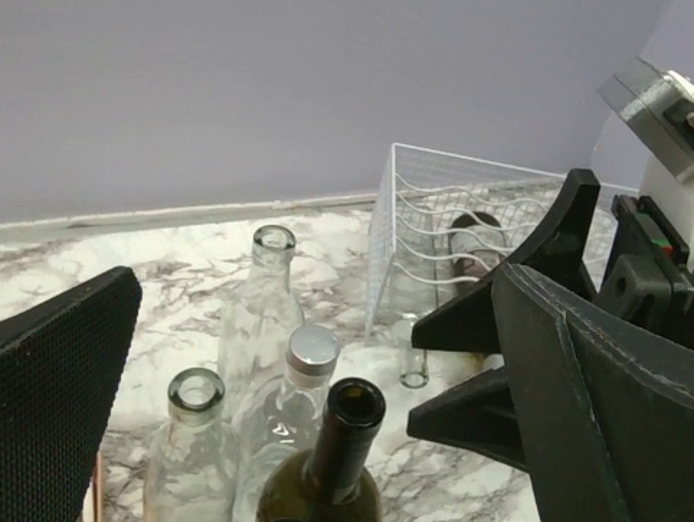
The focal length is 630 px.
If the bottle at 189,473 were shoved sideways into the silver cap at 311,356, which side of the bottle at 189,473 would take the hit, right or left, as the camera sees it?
right
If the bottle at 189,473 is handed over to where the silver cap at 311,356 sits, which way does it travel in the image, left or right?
right
